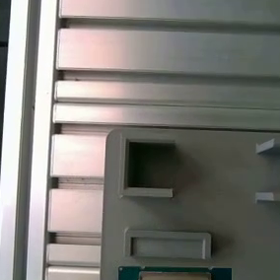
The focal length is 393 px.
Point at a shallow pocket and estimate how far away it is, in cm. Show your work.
Position in the image: (168, 245)
Edges: (125, 243), (210, 245)
Apparent span = sqrt((210 - 125)^2 + (245 - 243)^2) = 85 px
Actual span: about 5.6 cm
Depth = focal length * actual span / apparent span = 393 * 5.6 / 85 = 25.9 cm
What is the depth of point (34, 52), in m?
0.291
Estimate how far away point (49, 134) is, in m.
0.282
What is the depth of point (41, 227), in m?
0.278
